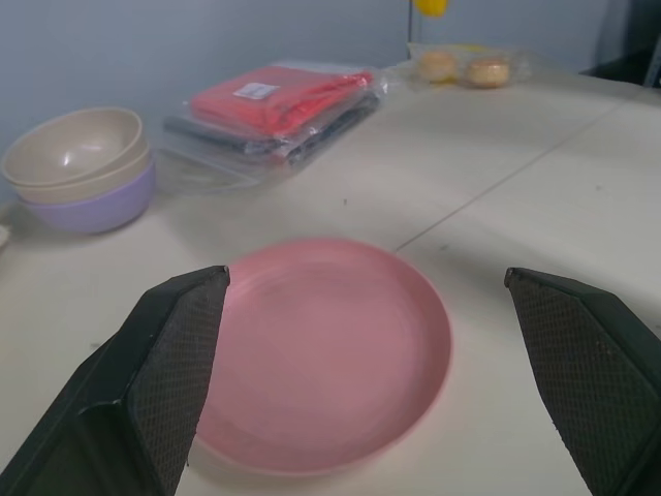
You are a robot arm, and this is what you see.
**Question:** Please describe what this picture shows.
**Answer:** The picture shows two dark gripper fingers over a pale tabletop that holds a pink plate, a stack of cream and purple bowls, red and dark items in clear plastic packaging, and round tan items in a clear package.

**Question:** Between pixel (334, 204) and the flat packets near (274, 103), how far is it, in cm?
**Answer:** 17.0 centimetres

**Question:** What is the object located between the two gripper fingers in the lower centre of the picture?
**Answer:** A pink plate

